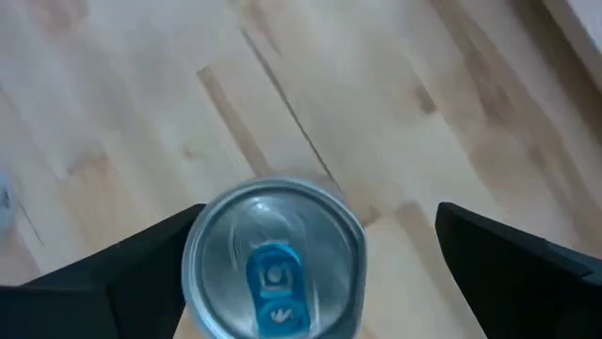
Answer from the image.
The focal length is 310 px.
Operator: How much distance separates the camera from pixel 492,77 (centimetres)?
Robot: 20.4
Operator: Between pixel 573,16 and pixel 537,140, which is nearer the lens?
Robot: pixel 573,16
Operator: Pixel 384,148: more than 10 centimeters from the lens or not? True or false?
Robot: True
